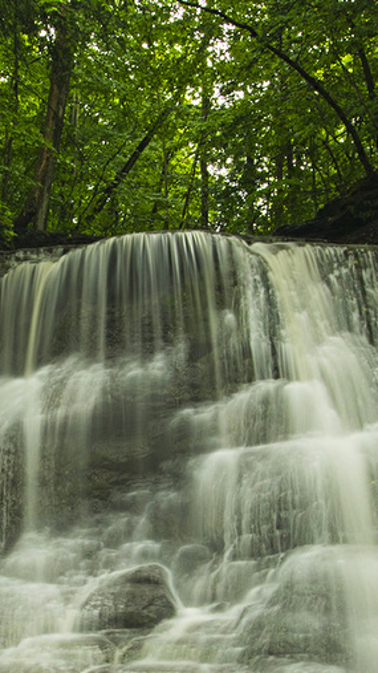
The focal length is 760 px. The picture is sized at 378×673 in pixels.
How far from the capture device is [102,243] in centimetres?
1253

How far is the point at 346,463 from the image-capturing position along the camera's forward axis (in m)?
8.18

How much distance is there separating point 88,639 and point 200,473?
8.88ft

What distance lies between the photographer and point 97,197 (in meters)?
19.7

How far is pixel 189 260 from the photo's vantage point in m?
12.0

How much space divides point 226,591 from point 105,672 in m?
1.68

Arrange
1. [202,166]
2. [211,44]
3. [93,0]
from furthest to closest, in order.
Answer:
[202,166] > [211,44] > [93,0]

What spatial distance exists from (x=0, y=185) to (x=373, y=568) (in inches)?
496

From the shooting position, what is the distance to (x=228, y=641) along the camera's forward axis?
6357 millimetres

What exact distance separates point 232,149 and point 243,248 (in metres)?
6.95

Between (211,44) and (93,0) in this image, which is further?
(211,44)

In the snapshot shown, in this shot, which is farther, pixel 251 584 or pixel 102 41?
pixel 102 41

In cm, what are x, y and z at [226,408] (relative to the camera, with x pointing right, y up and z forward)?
(48, -95, 985)

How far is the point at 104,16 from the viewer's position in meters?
14.9

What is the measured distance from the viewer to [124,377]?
35.0 feet

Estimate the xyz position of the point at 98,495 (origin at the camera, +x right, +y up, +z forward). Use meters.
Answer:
(-1.11, -1.97, 9.28)

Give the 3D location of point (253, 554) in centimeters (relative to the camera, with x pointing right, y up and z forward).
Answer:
(68, -229, 774)

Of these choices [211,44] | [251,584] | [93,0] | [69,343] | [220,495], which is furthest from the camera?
[211,44]

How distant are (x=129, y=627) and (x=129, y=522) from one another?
1.90m

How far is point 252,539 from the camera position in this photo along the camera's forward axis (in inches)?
310

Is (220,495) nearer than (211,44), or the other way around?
(220,495)

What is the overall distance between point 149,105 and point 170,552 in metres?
13.3

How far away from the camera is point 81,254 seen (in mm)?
12464
